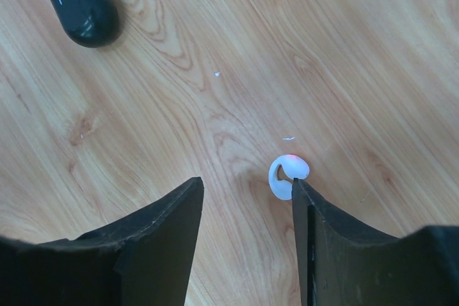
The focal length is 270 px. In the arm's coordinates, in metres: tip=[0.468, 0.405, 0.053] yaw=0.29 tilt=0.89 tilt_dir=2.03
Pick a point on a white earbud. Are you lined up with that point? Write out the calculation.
White earbud: pixel (296, 168)
Going straight down, the gripper lands at: (255, 178)
Error right in the picture ≈ 0.027 m
Error up in the picture ≈ 0.007 m
Picture right, in the arm's axes = (cos(yaw), sin(yaw)) = (cos(0.29), sin(0.29)) = (0.958, 0.286)
Picture up, in the arm's axes = (-sin(yaw), cos(yaw)) = (-0.286, 0.958)
Move = error right × picture right + error up × picture up = 0.027 × (0.958, 0.286) + 0.007 × (-0.286, 0.958) = (0.024, 0.014) m
New position = tip + move = (0.468, 0.405) + (0.024, 0.014) = (0.492, 0.419) m
Distance to move = √(0.024² + 0.014²) = 0.028 m
Lined up (within 0.02 m)? 0.028 ≥ 0.02, so no
